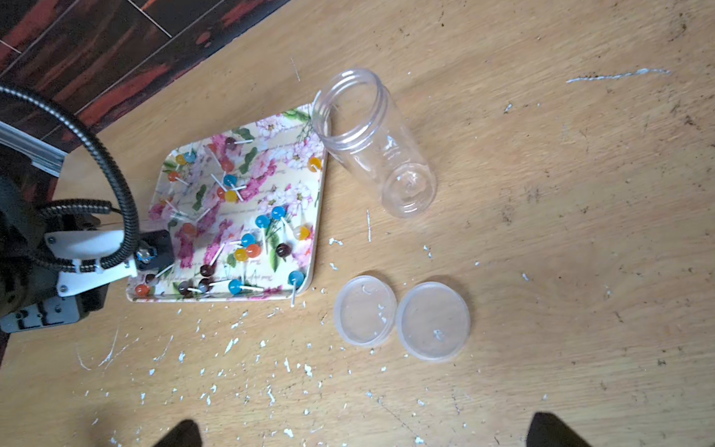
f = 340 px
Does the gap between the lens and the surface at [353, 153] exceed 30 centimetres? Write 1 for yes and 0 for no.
0
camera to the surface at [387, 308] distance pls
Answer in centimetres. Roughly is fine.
28 centimetres
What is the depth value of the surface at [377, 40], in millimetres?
404 millimetres
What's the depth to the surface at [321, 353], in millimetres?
295 millimetres
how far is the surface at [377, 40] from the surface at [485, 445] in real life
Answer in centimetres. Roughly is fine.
39 centimetres
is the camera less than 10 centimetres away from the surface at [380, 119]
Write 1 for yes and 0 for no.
0
